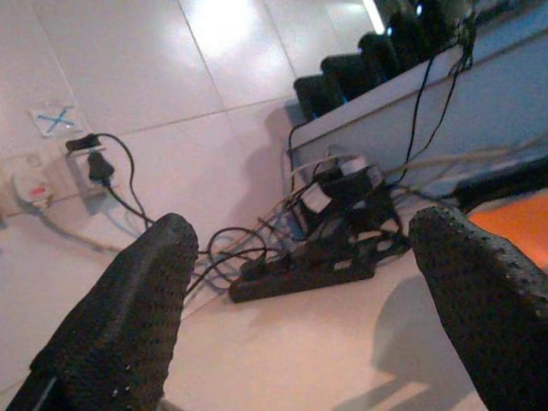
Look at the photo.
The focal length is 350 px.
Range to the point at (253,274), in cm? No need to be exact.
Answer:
52
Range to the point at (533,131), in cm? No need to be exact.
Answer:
49
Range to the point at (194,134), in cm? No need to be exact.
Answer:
66
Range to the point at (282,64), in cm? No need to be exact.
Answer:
86
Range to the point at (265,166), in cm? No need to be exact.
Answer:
74
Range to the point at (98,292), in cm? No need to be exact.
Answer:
6
